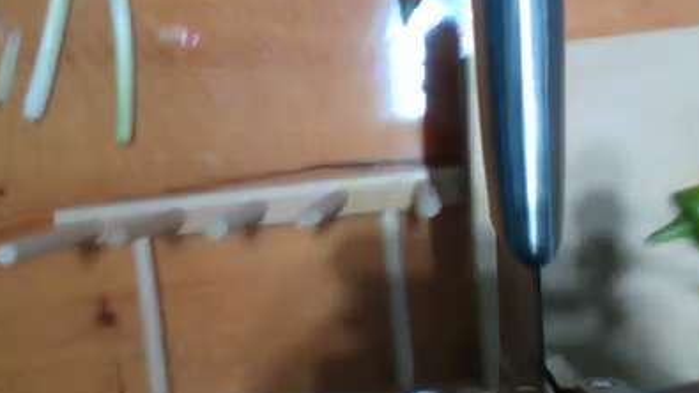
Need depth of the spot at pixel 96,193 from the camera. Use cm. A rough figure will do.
44 cm
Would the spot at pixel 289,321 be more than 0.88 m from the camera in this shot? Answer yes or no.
No
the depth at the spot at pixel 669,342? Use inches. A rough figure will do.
16 in
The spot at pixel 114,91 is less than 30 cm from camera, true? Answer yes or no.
No
